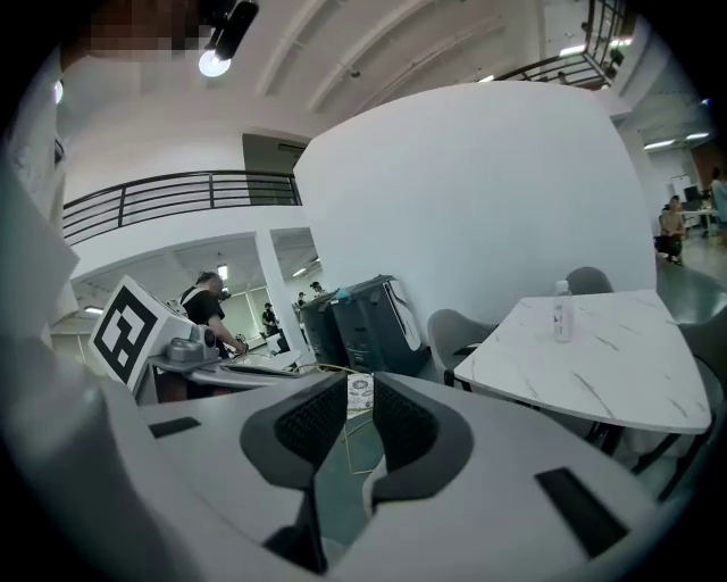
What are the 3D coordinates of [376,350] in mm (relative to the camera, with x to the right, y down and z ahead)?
(124, 544, 1452)

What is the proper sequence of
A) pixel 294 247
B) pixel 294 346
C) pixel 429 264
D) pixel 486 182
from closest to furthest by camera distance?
1. pixel 486 182
2. pixel 429 264
3. pixel 294 346
4. pixel 294 247

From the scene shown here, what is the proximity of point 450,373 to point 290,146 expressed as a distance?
22.219 ft

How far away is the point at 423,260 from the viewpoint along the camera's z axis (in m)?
1.70

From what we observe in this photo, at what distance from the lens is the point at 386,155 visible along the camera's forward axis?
1.62 m

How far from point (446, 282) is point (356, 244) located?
126.1cm

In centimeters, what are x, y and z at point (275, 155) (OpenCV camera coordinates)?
(-258.2, -397.4, 401.4)

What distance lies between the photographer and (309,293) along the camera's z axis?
21.332 feet

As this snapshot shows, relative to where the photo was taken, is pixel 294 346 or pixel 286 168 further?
pixel 286 168

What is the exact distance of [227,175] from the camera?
228.5cm

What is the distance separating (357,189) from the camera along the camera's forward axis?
2.02m

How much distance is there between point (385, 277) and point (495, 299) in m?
1.07

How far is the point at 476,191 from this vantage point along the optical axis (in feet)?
3.92

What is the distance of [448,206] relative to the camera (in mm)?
1394

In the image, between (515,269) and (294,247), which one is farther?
(294,247)

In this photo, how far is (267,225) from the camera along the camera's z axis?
8.291ft

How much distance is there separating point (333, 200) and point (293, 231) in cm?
109.3
